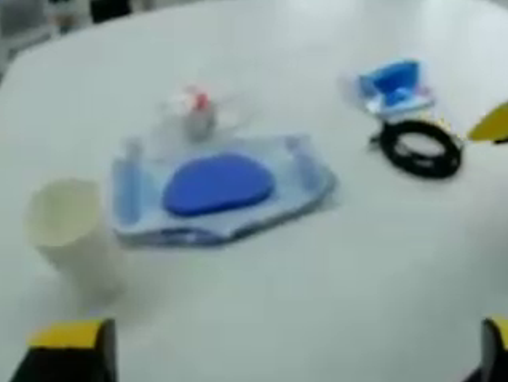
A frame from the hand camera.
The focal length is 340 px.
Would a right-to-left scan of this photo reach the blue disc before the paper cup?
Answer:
yes
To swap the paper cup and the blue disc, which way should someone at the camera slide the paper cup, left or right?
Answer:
right
